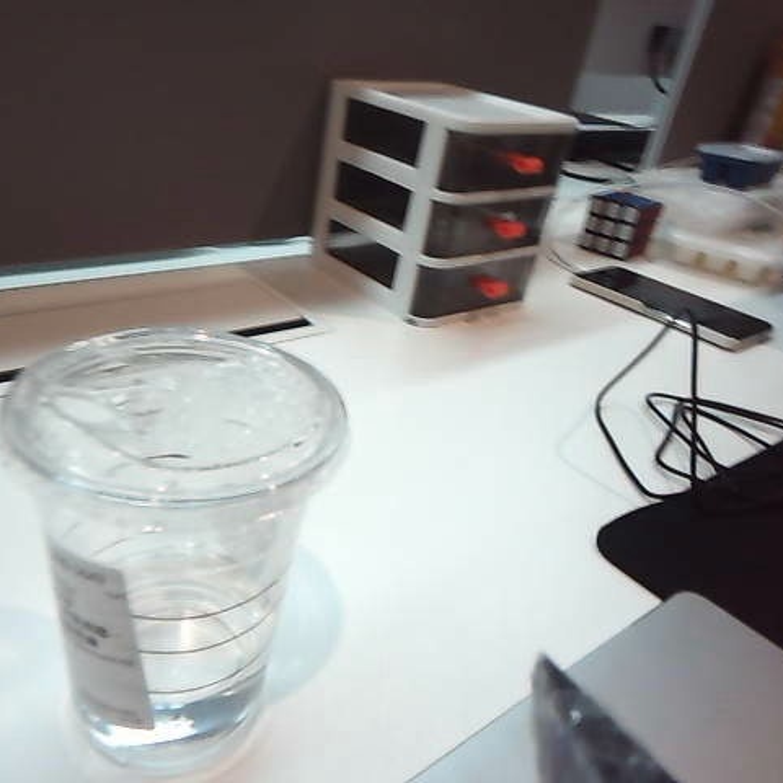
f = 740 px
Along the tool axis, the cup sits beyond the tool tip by 7.7cm.
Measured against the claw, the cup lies left.
